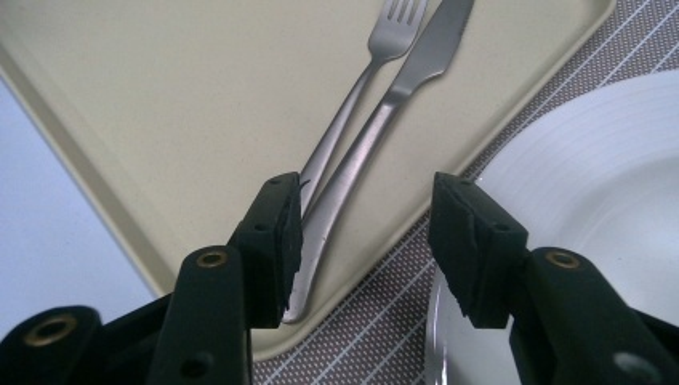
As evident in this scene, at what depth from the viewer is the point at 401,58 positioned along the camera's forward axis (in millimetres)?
184

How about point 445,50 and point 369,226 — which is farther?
point 445,50

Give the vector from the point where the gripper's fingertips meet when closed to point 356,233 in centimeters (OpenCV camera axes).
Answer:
(-0.1, 1.1, 3.8)

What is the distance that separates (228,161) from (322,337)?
93 mm

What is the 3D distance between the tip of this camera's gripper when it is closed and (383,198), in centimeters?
4.4

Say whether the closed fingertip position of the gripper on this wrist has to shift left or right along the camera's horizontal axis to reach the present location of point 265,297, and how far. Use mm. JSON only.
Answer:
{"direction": "left", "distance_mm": 25}

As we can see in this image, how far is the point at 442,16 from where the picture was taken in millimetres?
188

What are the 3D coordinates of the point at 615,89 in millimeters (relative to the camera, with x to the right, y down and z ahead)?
(100, -37, 125)

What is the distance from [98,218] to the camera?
16.9cm

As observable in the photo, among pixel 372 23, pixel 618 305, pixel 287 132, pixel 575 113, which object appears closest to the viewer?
pixel 618 305

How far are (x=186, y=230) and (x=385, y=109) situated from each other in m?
0.108

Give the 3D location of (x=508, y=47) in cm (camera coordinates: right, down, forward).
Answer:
(8.8, -7.5, 17.9)

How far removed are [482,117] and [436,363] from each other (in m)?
0.114

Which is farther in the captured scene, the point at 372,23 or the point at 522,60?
the point at 372,23

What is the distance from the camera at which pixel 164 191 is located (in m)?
0.168

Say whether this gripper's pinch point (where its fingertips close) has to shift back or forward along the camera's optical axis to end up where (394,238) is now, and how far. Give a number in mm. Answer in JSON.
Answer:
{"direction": "forward", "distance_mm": 31}

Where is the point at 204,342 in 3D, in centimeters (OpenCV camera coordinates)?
(-2.0, 2.2, 5.1)

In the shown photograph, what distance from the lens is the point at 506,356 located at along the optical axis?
0.335 feet

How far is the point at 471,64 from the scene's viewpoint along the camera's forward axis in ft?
0.580

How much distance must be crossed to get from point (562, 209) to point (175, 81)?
0.648ft

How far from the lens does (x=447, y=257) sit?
0.282ft

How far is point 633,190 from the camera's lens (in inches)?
4.88

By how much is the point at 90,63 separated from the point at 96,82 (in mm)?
17

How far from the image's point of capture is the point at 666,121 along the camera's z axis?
4.79 inches

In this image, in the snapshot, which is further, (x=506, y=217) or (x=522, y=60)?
(x=522, y=60)

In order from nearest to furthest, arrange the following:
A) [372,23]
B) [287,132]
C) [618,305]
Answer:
[618,305] < [287,132] < [372,23]
